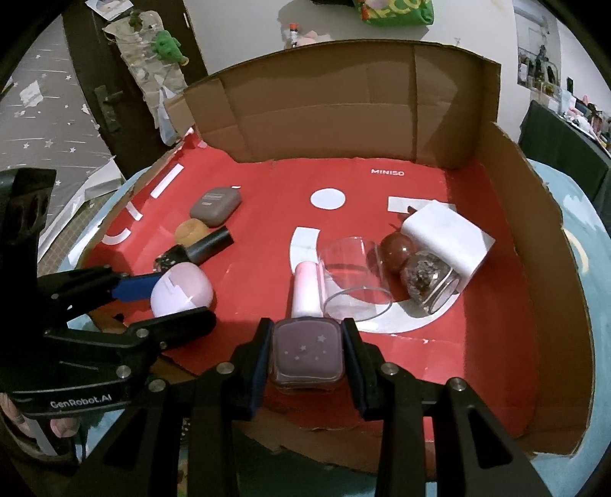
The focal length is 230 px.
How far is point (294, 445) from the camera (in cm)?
7.2
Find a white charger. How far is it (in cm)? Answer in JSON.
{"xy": [446, 233], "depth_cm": 13.1}
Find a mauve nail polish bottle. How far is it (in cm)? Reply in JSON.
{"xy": [305, 354], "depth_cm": 9.9}
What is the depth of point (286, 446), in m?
0.070
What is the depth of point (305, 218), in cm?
20.0
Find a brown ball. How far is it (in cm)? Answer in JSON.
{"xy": [399, 249], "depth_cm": 13.7}
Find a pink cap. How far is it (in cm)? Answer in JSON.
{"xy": [305, 289], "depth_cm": 13.0}
